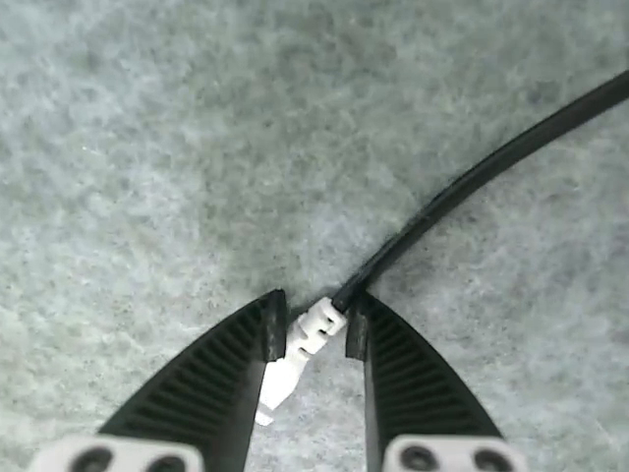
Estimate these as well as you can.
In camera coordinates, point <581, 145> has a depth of 3.9 inches.
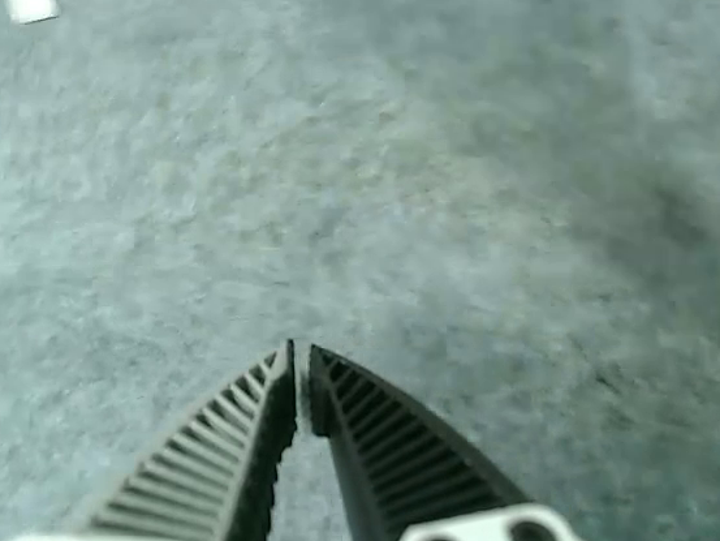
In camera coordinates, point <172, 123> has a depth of 9.2 inches.
